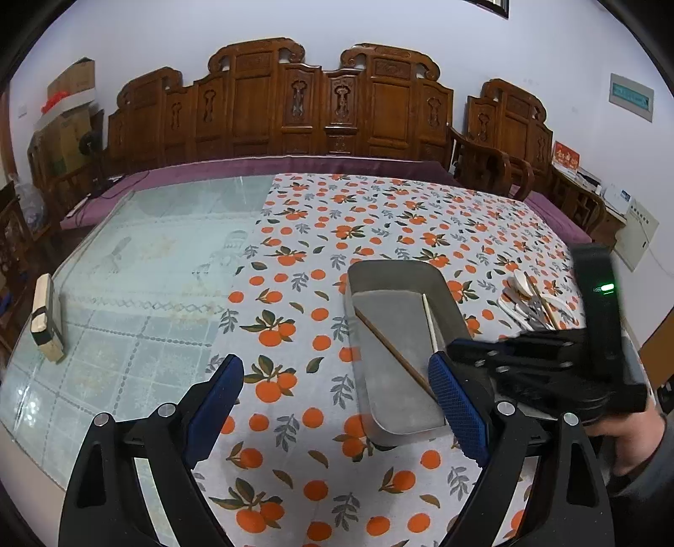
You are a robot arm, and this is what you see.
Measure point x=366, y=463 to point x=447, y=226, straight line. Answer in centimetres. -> approx 47.6 centimetres
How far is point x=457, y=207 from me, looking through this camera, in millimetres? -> 588 millimetres or so.
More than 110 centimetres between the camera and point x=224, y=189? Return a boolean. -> false
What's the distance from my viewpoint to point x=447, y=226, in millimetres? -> Approximately 509 millimetres.
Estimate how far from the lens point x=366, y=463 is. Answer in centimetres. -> It's about 19.7 centimetres away.
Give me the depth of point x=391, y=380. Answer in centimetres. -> Its depth is about 25.9 centimetres.
